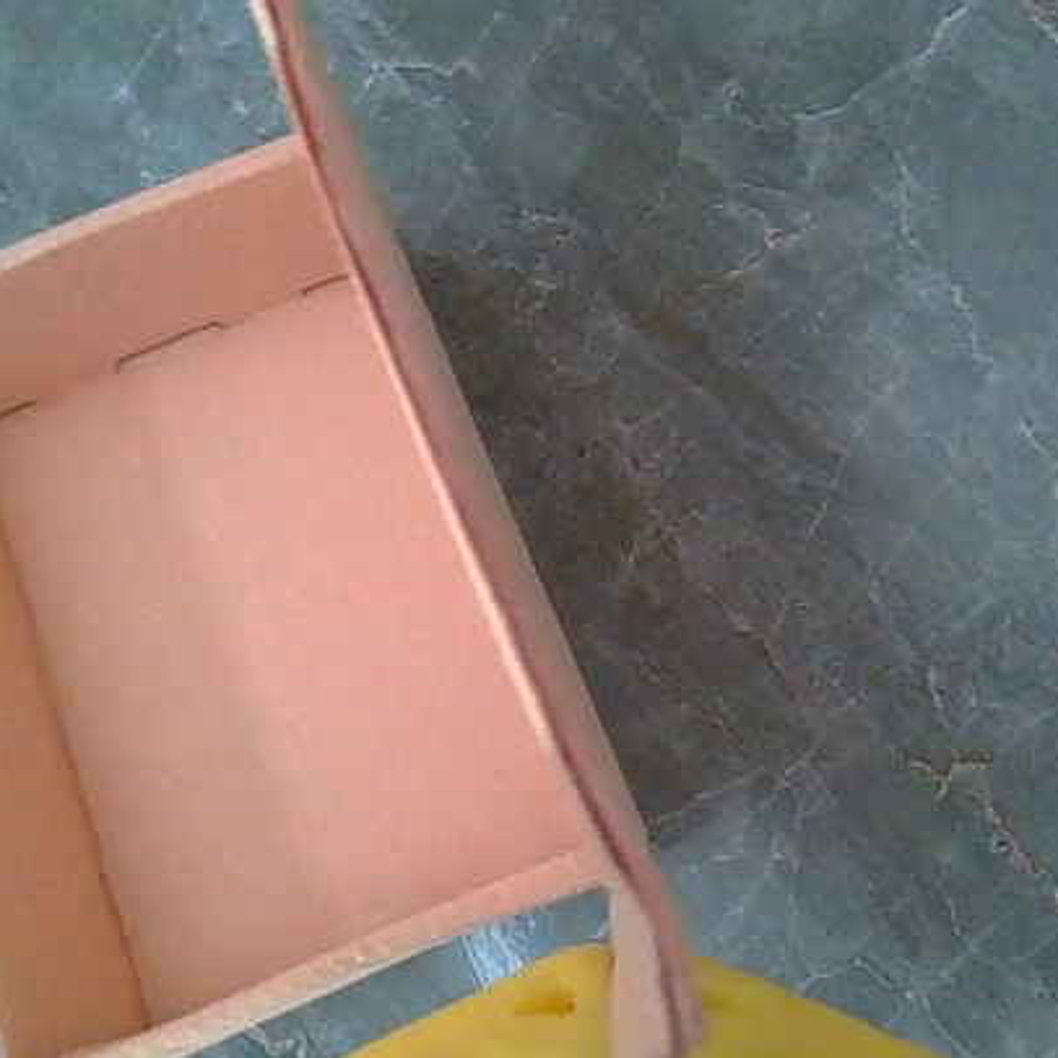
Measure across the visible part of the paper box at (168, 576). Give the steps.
Real size: about 14.8 cm
Edge pixels: (32, 241), (334, 982)
Size in the image = sqrt((334 - 32)^2 + (982 - 241)^2) = 800 px
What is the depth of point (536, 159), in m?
0.221
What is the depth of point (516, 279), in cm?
22.2
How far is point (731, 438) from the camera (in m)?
0.205
